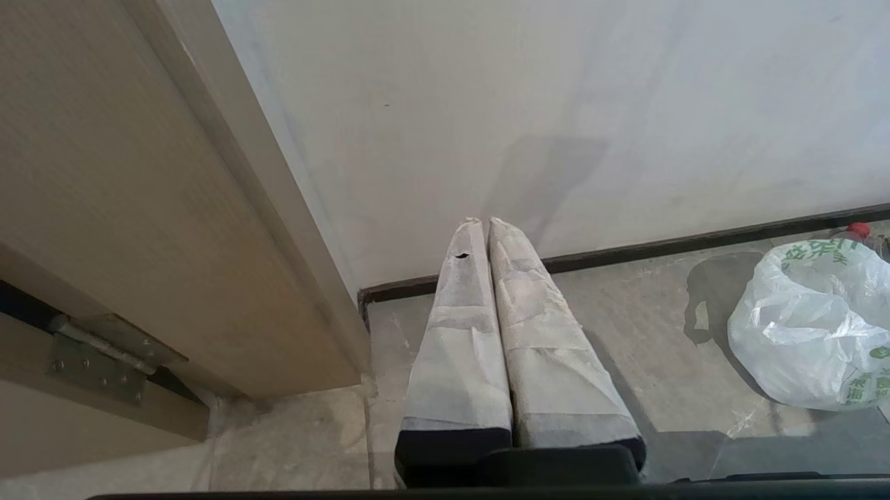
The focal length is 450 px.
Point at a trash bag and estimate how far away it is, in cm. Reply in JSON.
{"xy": [811, 317], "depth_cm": 62.0}
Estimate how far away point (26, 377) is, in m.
0.44
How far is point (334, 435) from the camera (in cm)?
71.8
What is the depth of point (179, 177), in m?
0.31
